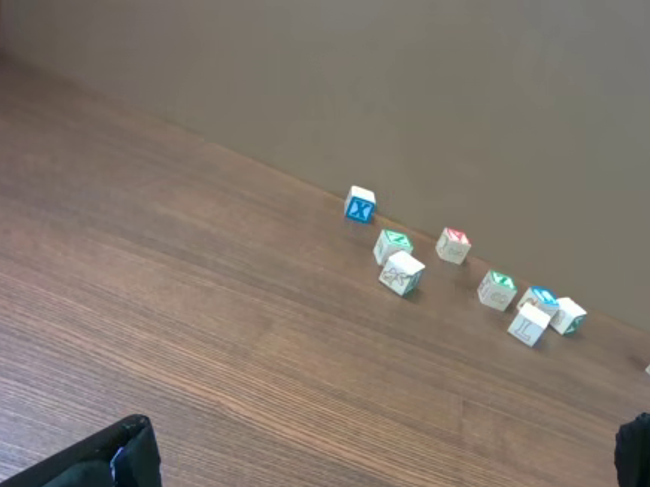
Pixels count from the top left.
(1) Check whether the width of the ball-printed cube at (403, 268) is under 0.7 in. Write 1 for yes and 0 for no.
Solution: 0
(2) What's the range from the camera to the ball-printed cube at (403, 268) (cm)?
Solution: 47.5
